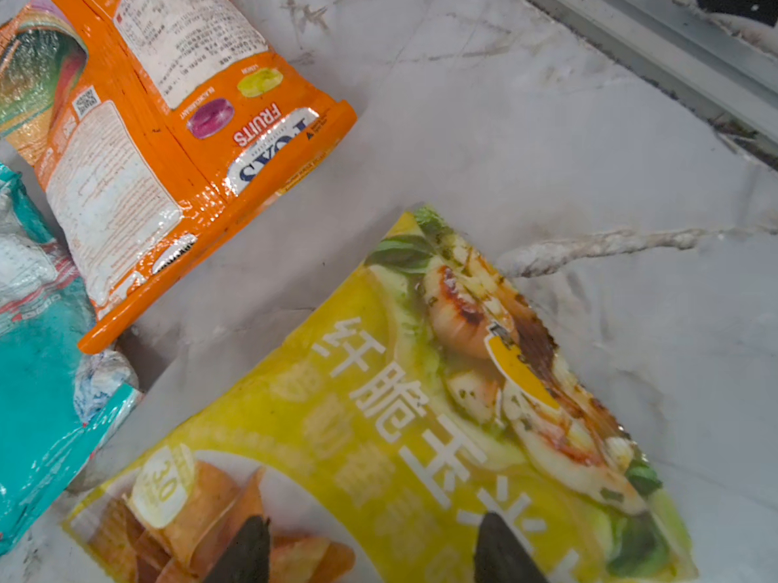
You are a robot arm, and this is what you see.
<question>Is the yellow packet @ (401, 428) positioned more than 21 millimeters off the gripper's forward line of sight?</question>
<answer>No</answer>
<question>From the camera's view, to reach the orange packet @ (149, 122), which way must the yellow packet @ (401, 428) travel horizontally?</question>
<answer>Left</answer>
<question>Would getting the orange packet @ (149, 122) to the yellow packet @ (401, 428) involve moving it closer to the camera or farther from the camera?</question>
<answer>Closer</answer>
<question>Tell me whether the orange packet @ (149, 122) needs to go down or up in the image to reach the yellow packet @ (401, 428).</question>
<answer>Down</answer>
